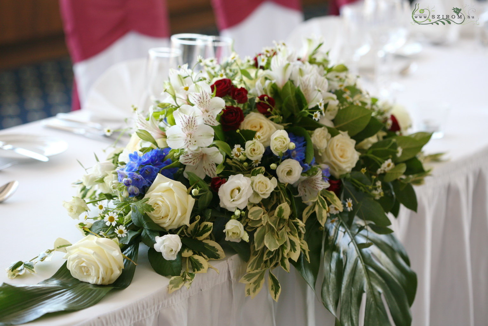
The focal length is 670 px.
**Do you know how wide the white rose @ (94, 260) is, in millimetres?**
My estimate is 62 millimetres.

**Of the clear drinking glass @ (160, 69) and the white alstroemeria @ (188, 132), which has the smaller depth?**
It looks like the white alstroemeria is nearer.

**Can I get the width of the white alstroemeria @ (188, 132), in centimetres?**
Somewhere near 5.1 centimetres.

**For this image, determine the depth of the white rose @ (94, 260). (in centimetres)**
It's 69.9 centimetres away.

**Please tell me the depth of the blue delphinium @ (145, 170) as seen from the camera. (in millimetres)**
I'd estimate 767 millimetres.

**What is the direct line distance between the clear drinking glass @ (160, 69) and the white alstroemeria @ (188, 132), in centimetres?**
About 28.8 centimetres apart.

